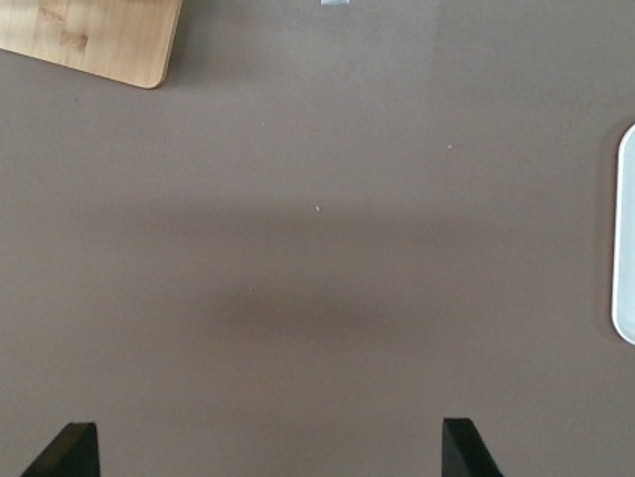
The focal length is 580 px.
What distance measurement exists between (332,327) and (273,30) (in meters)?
0.279

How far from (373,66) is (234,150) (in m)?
0.144

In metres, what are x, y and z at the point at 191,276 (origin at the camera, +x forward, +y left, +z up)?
(0.553, 0.120, -0.036)

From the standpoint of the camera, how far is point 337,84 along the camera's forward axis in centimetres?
51.1

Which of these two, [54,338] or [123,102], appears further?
[54,338]

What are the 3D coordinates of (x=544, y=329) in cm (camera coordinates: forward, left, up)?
(56.3, -21.7, -8.7)

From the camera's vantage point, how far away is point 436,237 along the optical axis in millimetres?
542

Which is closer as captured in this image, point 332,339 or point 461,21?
point 461,21

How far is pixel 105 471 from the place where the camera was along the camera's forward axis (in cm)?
60.1

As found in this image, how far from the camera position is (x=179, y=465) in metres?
0.600

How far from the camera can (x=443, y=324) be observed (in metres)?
0.562

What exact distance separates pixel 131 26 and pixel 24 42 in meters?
0.095

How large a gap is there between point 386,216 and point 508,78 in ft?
0.533

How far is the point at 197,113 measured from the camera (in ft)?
1.697

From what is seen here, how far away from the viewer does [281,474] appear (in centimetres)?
60.2

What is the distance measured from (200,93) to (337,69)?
123mm

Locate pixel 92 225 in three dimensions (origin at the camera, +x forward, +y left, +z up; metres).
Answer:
(0.542, 0.211, 0.012)

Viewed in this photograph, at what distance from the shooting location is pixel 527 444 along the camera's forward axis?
592 millimetres

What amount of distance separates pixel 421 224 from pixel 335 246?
3.22 inches

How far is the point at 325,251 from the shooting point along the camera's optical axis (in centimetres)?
54.6
